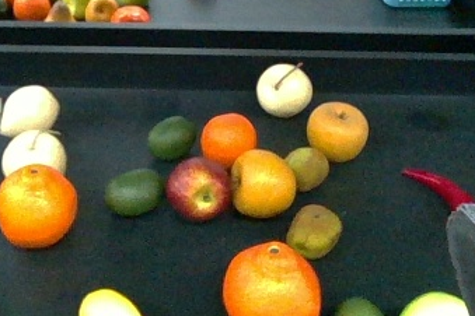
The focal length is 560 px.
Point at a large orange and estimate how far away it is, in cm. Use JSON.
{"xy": [272, 287], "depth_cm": 53.3}
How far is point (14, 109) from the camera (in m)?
0.849
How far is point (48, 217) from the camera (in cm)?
64.4
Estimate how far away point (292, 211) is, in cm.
71.9
